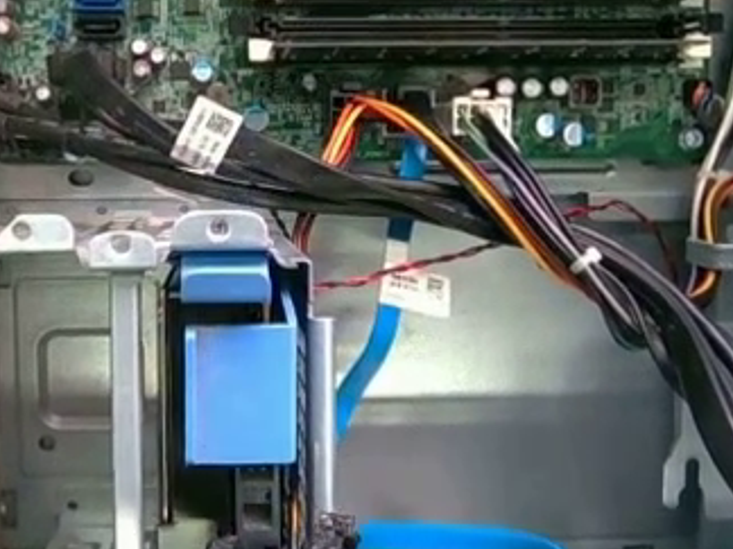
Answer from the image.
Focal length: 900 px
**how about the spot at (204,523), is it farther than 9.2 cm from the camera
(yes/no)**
yes

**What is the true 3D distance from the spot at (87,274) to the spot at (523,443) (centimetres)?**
17.0

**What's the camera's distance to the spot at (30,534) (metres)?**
0.310

